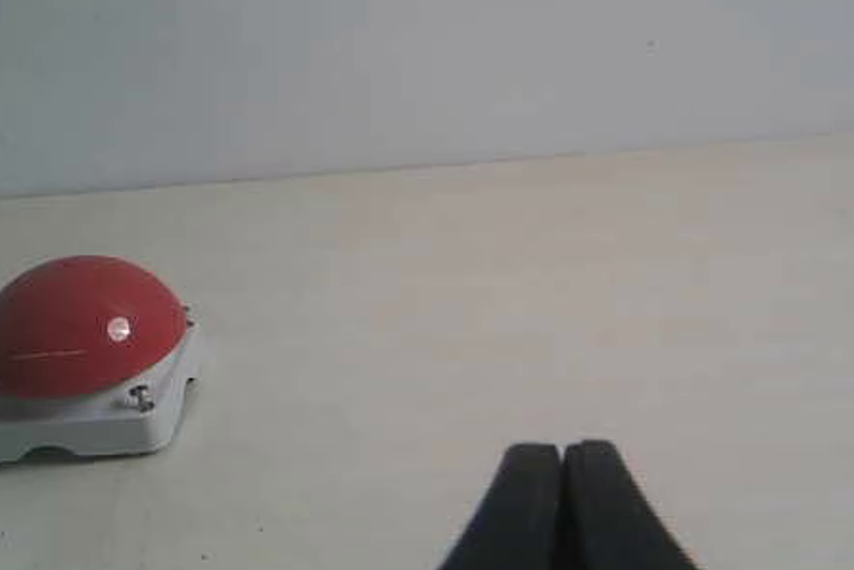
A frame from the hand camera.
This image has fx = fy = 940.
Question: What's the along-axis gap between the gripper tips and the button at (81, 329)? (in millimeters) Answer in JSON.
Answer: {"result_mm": 281}

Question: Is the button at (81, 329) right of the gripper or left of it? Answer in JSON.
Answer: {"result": "left"}

